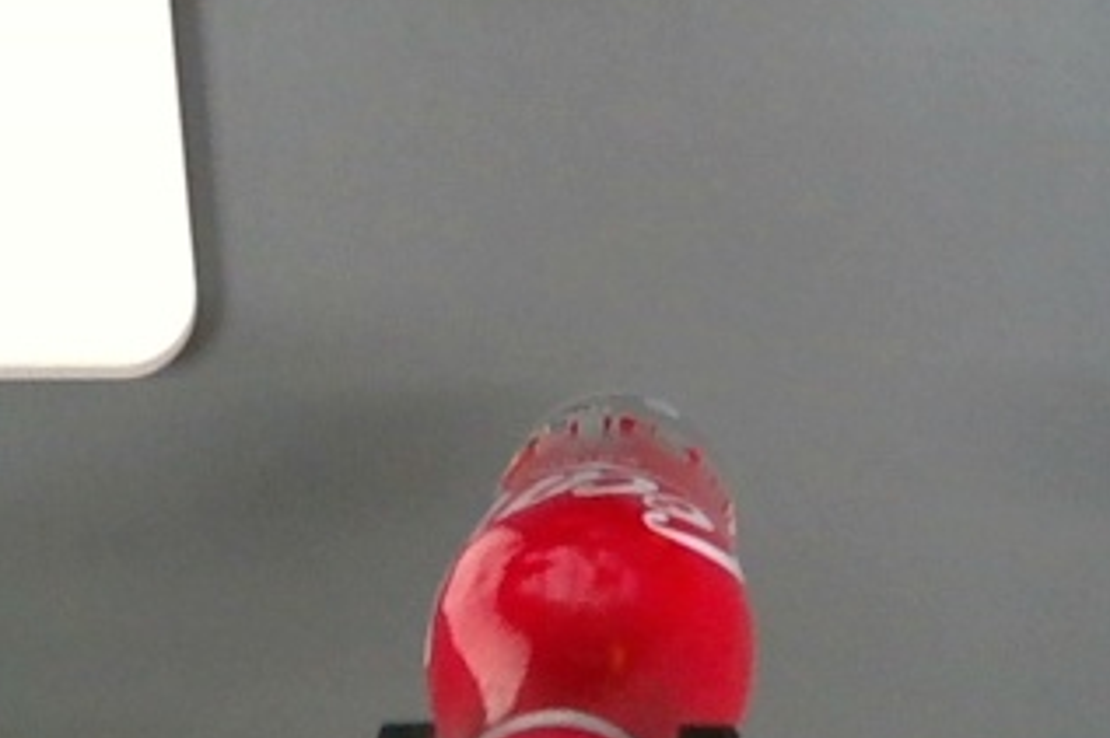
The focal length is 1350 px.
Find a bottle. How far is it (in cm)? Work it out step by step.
Pixel: (593, 624)
Opposite edges: (435, 713), (740, 713)
Span in pixels = 740 - 435 = 305 px
Real span ~ 4.1 cm
Distance from the camera = focal length * real span / span in pixels = 1350 * 4.1 / 305 = 18.1 cm
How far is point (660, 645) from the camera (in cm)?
17.6
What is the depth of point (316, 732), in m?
0.596
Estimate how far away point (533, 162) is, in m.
0.535
